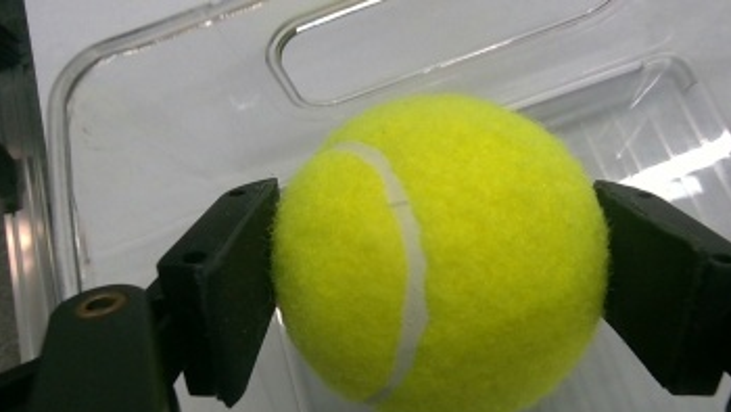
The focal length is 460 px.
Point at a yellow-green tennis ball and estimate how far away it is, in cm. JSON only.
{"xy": [439, 235], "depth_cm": 7.9}
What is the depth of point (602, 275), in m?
0.094
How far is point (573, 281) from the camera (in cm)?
8.6
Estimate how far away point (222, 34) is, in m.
0.177
